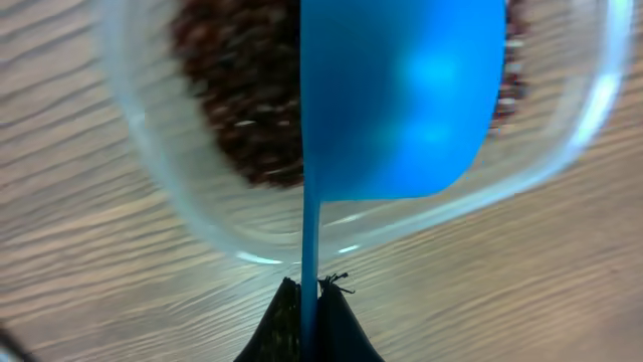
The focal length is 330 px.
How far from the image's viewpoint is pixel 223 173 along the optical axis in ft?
0.584

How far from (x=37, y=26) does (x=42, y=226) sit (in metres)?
0.100

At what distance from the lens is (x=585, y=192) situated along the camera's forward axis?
0.234 m

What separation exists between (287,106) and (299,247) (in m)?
0.106

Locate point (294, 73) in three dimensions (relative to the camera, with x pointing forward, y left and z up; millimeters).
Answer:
(125, 9, 41)

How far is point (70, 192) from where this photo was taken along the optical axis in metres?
0.167

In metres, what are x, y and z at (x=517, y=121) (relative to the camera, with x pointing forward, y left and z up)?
(0.199, -0.123, 0.036)

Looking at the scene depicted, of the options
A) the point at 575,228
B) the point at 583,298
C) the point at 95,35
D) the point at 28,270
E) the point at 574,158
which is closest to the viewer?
the point at 95,35

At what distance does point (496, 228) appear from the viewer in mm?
232

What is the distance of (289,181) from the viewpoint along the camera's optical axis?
14.7cm

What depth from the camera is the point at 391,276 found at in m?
0.231

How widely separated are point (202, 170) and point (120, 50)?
67 millimetres

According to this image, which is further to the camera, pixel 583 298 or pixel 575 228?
pixel 583 298

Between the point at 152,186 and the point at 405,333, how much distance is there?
0.706 ft

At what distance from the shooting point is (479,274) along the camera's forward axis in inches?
9.74

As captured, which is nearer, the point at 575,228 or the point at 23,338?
the point at 23,338

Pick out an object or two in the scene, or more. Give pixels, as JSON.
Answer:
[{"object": "blue scoop", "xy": [402, 101]}]

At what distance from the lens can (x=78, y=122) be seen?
0.155m
